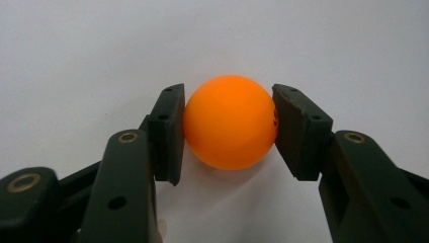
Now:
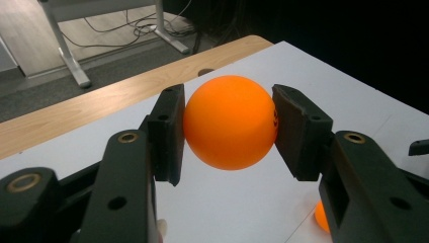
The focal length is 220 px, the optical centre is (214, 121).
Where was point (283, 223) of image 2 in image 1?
hidden
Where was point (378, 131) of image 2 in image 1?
out of view
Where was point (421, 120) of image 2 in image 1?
out of view
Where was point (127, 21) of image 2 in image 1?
out of view
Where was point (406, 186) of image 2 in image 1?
on the gripper
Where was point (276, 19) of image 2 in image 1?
out of view
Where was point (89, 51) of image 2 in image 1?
out of view
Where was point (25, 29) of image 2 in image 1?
out of view
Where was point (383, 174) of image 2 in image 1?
on the gripper
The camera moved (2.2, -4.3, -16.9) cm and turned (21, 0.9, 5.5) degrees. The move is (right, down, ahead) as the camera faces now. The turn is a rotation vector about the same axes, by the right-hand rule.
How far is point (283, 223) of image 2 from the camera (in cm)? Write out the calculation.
In image 1: hidden, so can't triangulate
Depth ≈ 26.0 cm
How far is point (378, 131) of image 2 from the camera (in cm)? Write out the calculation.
In image 1: out of view, so can't triangulate
Depth ≈ 38.6 cm
